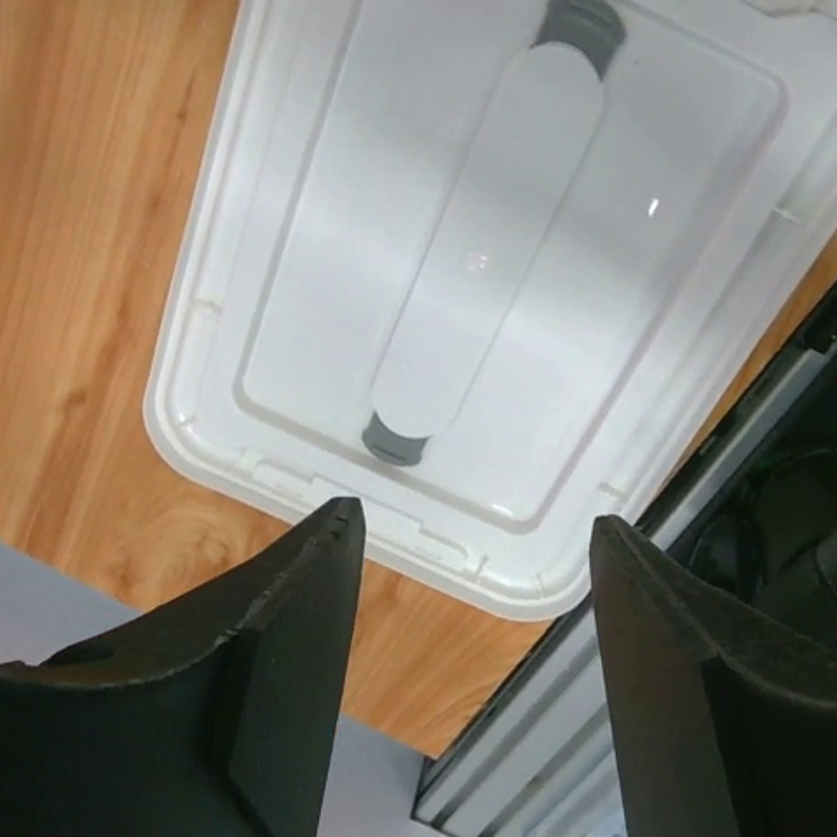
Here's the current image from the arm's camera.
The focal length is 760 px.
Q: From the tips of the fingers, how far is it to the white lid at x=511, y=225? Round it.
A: Approx. 17 cm
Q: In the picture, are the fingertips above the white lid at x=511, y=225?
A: No
